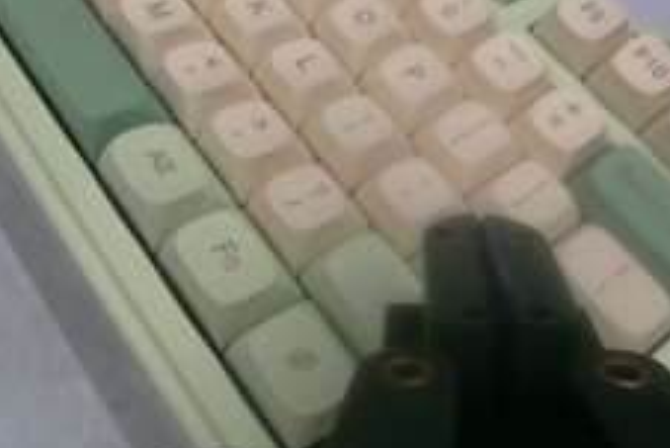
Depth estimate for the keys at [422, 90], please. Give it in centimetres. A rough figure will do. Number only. 14
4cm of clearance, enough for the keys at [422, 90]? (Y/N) Y.
